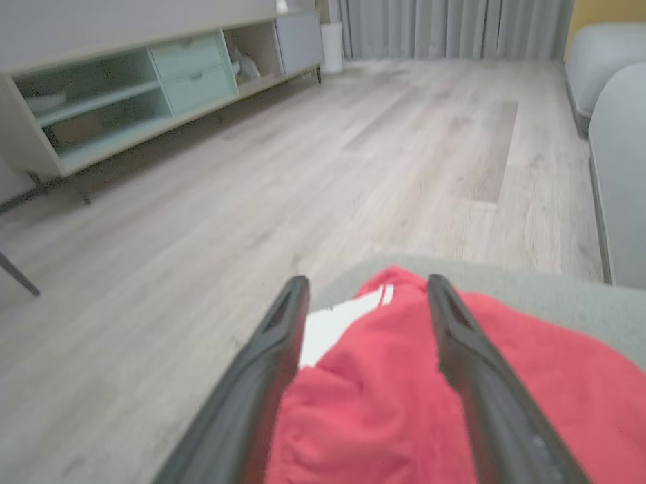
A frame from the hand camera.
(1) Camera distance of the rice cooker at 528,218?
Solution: There isn't a rice cooker in this view.
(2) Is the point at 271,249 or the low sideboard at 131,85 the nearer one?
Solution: the point at 271,249
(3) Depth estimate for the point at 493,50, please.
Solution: 9.4 feet
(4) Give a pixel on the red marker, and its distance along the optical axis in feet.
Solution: I don't see a red marker.
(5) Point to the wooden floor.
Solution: 270,169
